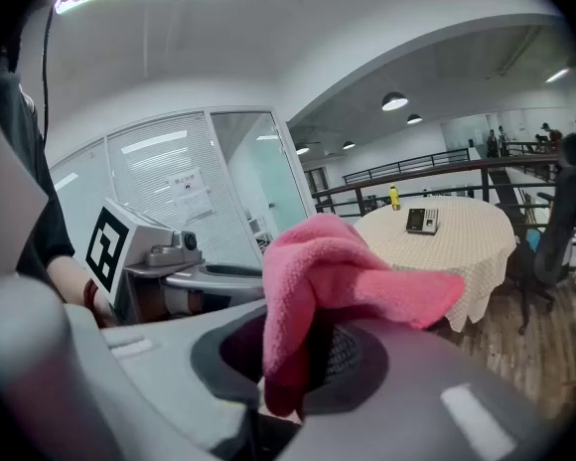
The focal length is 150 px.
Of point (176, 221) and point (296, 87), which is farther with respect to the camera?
point (296, 87)

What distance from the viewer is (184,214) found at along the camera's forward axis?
1361 millimetres

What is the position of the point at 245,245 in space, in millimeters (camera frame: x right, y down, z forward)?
(-513, 189, 1788)

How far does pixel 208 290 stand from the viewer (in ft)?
0.329

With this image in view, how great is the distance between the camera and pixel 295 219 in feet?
8.538

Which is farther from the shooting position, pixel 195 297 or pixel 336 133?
pixel 336 133

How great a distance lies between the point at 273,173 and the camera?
254.1cm

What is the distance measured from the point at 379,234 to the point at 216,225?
60.88 inches

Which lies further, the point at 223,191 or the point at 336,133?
the point at 336,133

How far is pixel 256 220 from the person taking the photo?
13.088ft

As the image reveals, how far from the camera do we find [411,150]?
4.916 meters

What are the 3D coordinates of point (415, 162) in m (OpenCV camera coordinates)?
(5.647, -2.995, 5.009)

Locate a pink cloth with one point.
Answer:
[322, 270]

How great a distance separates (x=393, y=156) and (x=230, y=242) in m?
7.731

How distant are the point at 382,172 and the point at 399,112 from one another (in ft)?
9.463

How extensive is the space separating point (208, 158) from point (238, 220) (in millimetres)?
790

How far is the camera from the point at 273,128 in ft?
6.655

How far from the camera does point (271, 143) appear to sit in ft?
7.265

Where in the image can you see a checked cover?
(471, 255)

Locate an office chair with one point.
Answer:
(556, 220)
